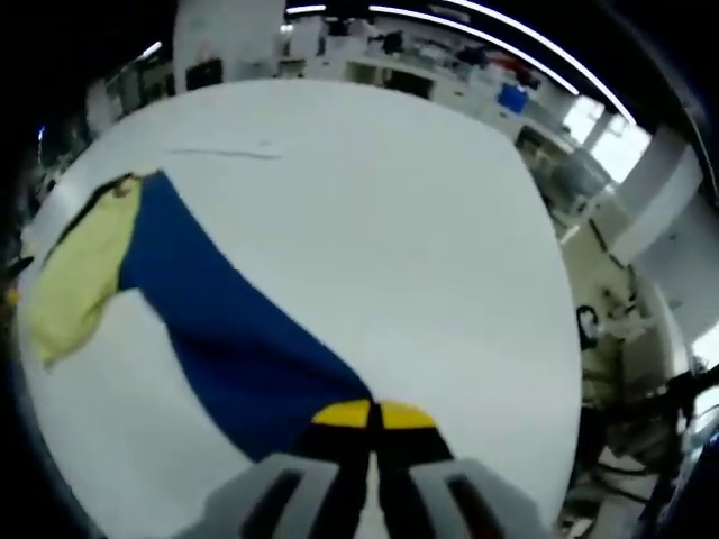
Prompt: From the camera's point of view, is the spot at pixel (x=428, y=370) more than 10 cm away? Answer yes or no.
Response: yes

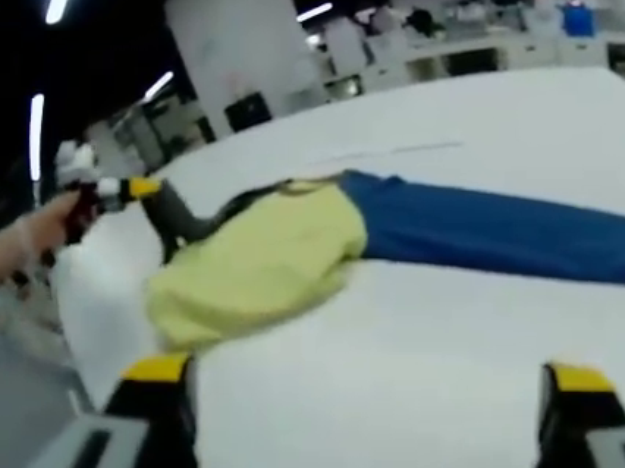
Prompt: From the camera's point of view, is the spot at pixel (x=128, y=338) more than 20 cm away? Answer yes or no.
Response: yes

